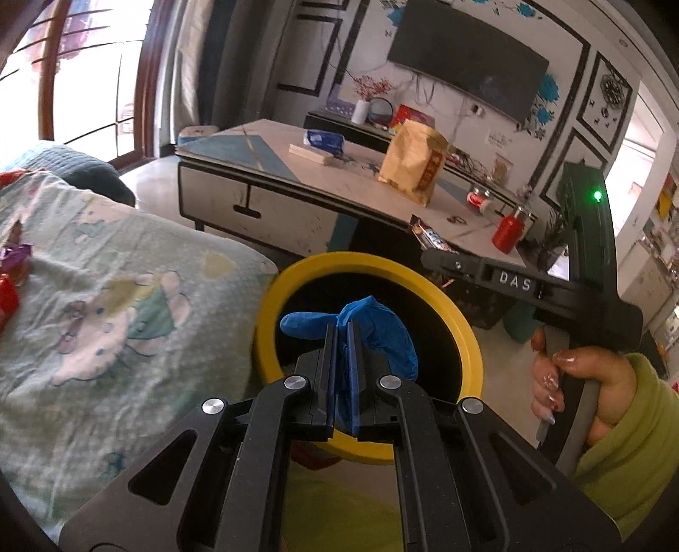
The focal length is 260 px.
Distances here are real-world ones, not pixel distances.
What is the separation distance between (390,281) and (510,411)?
0.924 meters

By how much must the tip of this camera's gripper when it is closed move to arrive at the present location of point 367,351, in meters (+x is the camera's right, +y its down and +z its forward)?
(0.012, -0.003, -0.030)

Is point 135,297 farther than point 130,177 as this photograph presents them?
No

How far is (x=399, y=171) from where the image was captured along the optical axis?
79.6 cm

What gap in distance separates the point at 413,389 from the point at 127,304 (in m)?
0.199

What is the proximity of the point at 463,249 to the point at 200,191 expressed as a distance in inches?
33.83

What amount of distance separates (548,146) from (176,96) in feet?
9.683

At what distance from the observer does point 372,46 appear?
5.078 feet

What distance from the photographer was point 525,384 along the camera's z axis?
2.950 ft

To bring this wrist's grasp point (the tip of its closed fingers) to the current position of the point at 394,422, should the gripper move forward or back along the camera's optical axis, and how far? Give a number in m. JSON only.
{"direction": "back", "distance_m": 0.066}

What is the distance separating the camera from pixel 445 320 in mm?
338

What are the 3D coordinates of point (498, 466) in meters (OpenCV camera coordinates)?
(0.038, 0.046, 0.040)

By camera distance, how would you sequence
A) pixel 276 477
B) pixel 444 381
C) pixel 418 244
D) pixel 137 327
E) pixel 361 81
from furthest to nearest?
1. pixel 361 81
2. pixel 418 244
3. pixel 444 381
4. pixel 137 327
5. pixel 276 477

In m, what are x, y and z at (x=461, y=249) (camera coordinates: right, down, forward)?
(0.351, -0.063, 0.696)

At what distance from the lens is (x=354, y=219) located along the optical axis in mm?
725

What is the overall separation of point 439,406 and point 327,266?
0.906ft

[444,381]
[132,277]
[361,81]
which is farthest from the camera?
[361,81]

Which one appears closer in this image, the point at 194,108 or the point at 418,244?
the point at 418,244

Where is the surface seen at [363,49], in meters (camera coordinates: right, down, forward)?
(0.203, -1.832, 1.582)

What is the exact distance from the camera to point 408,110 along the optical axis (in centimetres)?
180.2

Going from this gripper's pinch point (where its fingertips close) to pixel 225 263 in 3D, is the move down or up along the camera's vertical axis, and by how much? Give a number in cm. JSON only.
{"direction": "up", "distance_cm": 4.1}

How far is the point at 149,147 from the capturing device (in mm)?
1439

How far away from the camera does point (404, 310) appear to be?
380 mm

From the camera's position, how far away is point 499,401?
81.1cm

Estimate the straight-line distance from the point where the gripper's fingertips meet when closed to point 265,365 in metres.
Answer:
0.112

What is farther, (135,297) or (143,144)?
(143,144)

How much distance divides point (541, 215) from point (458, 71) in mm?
1464
